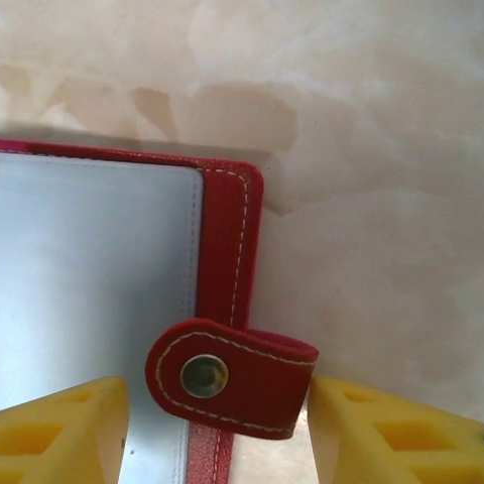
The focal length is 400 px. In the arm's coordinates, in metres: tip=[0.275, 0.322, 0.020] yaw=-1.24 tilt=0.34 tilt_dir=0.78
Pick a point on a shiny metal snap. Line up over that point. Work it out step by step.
Shiny metal snap: at (204, 376)
Where the gripper would land: (218, 396)
Offset right in the image ≈ -0.002 m
Offset up in the image ≈ 0.008 m
Image right, in the arm's axes = (cos(yaw), sin(yaw)) = (cos(-1.24), sin(-1.24)) = (0.325, -0.946)
Image up, in the arm's axes = (-sin(yaw), cos(yaw)) = (0.946, 0.325)
Move = offset right · image right + offset up · image up = -0.002 · (0.325, -0.946) + 0.008 · (0.946, 0.325) = (0.007, 0.004) m
Goal = tip + move = (0.275, 0.322) + (0.007, 0.004) = (0.282, 0.326) m
Length of the move = √(0.007² + 0.004²) = 0.008 m
Already lined up (within 0.02 m)? 0.008 < 0.02, so yes
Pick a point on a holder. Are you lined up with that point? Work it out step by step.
Holder: at (221, 232)
Where the gripper would land: (218, 396)
Offset right in the image ≈ -0.001 m
Offset up in the image ≈ 0.037 m
Image right, in the arm's axes = (cos(yaw), sin(yaw)) = (cos(-1.24), sin(-1.24)) = (0.325, -0.946)
Image up, in the arm's axes = (-sin(yaw), cos(yaw)) = (0.946, 0.325)
Move = offset right · image right + offset up · image up = -0.001 · (0.325, -0.946) + 0.037 · (0.946, 0.325) = (0.035, 0.013) m
Goal = tip + move = (0.275, 0.322) + (0.035, 0.013) = (0.310, 0.335) m
Length of the move = √(0.035² + 0.013²) = 0.037 m
Lined up (within 0.02 m)? 0.037 ≥ 0.02, so no
